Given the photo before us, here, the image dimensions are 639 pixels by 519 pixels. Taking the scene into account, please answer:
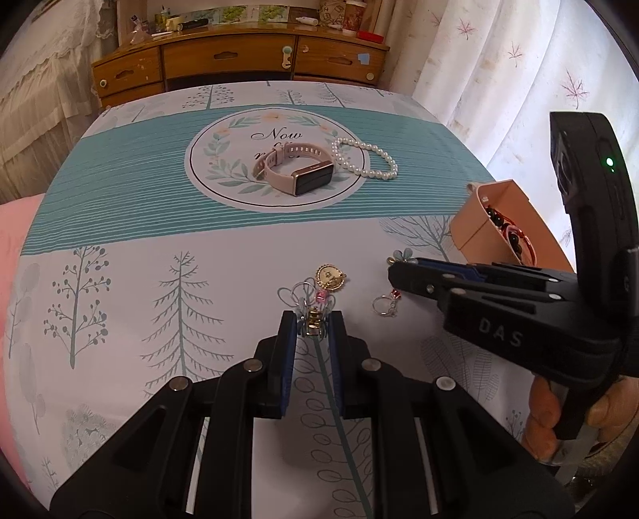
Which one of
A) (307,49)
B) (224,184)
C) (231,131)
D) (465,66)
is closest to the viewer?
(224,184)

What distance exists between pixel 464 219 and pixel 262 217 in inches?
7.02

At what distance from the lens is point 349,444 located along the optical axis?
0.358 ft

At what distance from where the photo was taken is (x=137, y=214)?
0.175 meters

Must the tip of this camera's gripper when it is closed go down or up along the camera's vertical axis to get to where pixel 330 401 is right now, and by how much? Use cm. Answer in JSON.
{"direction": "down", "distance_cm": 5.4}

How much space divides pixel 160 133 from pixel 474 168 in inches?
17.84

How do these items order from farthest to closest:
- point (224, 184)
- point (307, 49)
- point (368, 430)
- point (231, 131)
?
point (307, 49), point (231, 131), point (224, 184), point (368, 430)

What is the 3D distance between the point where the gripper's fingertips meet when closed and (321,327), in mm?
14

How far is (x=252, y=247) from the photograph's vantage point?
17.4 cm

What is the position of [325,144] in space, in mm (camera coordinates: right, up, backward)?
(14, 121, -262)

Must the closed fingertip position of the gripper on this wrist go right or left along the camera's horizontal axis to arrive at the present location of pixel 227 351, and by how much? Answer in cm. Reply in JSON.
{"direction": "left", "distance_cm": 5.1}

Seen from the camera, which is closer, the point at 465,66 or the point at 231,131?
the point at 231,131

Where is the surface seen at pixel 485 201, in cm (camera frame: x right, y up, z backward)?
(18.8, 5.3, -21.6)

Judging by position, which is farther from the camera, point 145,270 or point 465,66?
point 465,66

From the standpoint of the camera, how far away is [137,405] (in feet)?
0.326

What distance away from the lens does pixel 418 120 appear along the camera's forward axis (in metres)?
0.366

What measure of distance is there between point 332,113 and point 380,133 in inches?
3.01

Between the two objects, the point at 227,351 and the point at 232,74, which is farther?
the point at 232,74

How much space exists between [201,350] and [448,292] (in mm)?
138

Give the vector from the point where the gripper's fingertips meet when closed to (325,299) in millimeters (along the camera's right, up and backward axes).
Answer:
(8, 3, -28)

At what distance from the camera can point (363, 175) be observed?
237mm

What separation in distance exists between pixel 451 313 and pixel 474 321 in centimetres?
1.1

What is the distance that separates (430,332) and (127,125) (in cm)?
45.3

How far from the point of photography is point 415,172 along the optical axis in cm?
26.2

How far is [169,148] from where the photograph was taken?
0.753 feet

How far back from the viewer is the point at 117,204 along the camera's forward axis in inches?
7.00

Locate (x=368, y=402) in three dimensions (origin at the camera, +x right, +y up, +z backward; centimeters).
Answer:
(1.7, -4.7, -6.4)
